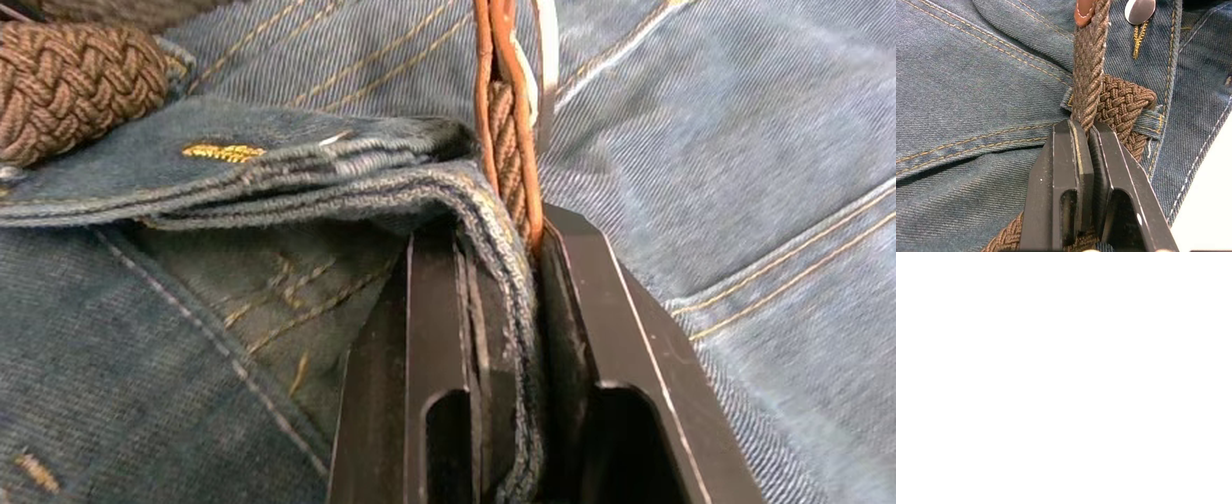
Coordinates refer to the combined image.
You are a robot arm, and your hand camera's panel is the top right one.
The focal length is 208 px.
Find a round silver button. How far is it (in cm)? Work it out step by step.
Location: (1141, 9)
Edge pixels: (1125, 12), (1153, 12)
Apparent size = 1153 - 1125 = 28 px
Real size ≈ 1.4 cm
Depth = focal length · real size / apparent size = 208 · 1.4 / 28 = 10.4 cm
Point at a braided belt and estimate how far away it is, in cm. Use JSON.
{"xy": [1089, 68], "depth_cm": 7.8}
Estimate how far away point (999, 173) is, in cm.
8.8
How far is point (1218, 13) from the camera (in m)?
0.118
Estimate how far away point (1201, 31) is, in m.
0.119
